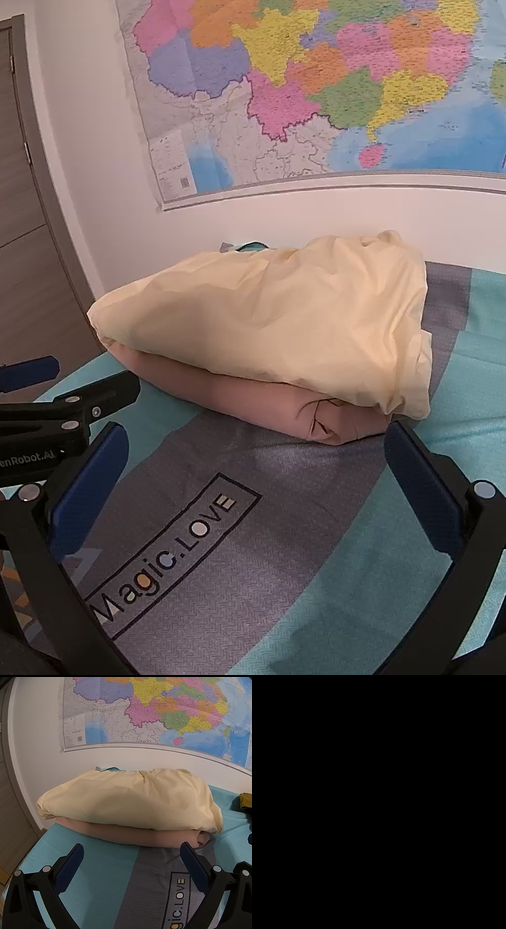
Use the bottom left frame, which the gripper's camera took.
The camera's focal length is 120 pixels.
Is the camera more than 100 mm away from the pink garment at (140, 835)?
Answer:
Yes.
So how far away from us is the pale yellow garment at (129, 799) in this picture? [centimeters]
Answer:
Around 24.1 cm.
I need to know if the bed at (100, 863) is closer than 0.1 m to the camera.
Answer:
No.
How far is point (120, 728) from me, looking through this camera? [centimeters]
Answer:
Around 36.9 cm.
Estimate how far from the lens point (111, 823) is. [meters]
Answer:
Around 0.240 m.
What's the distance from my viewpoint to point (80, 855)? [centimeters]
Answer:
Around 9.5 cm.
